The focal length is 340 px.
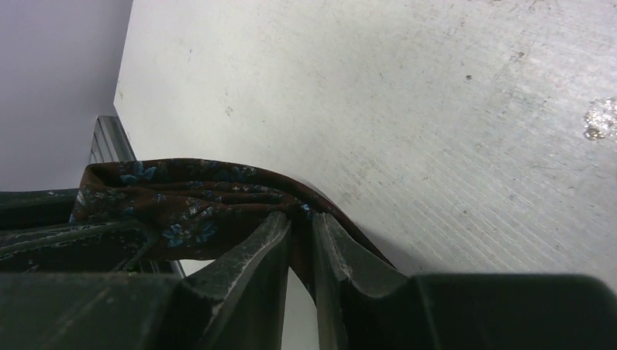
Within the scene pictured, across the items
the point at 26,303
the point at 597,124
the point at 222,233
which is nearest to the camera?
the point at 26,303

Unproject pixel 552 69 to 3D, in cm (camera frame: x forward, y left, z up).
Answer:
(9.5, -6.9, 3.0)

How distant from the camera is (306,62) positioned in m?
0.17

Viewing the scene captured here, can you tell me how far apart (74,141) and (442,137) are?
551 millimetres

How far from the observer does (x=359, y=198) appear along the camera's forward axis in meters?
0.14

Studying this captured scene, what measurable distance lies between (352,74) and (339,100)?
0.042 ft

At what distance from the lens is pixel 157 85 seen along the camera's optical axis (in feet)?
1.08

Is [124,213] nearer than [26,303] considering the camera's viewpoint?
No

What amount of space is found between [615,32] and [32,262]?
0.596 feet

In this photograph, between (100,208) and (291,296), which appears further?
(291,296)

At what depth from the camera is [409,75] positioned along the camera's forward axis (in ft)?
0.42

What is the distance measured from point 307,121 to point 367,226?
6.1 cm

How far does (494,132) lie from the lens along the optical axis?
0.10m

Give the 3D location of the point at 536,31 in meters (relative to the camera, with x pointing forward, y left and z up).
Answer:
(0.098, -0.067, 0.042)

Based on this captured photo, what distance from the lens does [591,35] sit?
8.9 centimetres

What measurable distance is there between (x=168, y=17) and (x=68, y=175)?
14.02 inches

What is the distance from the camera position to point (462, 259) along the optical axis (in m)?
0.11

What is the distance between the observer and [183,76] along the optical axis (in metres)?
0.28

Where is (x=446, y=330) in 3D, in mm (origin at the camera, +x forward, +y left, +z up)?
(30, -13, -14)

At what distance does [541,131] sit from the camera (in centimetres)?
9.6

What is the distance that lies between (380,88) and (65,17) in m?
0.45

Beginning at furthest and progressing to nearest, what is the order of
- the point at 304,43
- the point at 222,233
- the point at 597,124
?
the point at 304,43 > the point at 222,233 > the point at 597,124

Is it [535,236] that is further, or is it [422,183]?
[422,183]
